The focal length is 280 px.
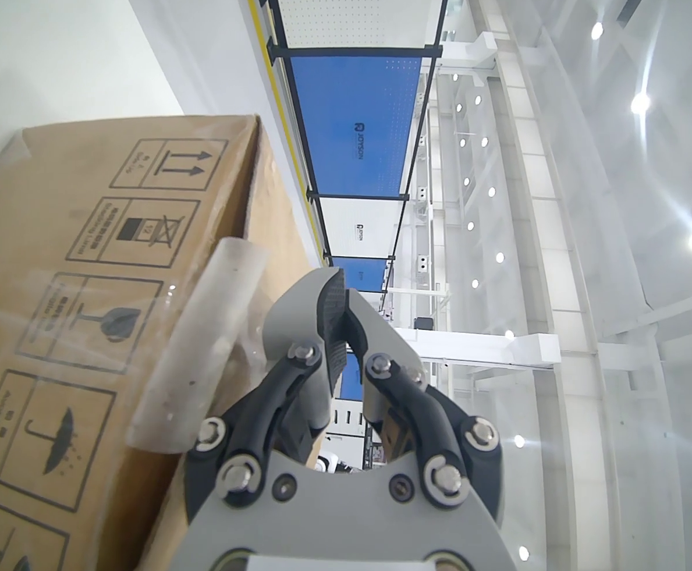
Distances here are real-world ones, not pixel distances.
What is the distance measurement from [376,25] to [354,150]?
972 mm

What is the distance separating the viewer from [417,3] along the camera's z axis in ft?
5.17

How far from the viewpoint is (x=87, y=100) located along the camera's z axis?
19.9 centimetres

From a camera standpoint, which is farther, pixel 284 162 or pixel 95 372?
pixel 284 162

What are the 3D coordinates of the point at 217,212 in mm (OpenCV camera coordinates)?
(-52, -30, 112)

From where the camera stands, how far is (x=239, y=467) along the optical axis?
0.195ft

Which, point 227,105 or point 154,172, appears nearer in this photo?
point 154,172

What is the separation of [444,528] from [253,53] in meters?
2.31

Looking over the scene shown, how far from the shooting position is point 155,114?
0.880 ft

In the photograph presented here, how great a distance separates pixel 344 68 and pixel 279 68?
50.3cm

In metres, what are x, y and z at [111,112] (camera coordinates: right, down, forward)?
(-0.196, -0.144, 0.220)

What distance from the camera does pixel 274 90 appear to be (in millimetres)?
2068

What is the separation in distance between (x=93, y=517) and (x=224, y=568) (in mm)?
49

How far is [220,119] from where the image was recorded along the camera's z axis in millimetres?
138

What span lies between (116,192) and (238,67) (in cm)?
194.8

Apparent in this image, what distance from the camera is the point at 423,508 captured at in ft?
0.18

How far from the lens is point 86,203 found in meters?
0.12

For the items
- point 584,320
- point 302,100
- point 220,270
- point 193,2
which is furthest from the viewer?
point 584,320

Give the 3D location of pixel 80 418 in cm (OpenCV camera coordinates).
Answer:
(-7.9, 4.0, 7.7)

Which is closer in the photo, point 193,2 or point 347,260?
point 193,2

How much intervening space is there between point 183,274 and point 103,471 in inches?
2.46

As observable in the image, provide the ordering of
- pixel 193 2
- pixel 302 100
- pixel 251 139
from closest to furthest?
1. pixel 251 139
2. pixel 193 2
3. pixel 302 100

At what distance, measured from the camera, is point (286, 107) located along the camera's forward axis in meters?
2.29
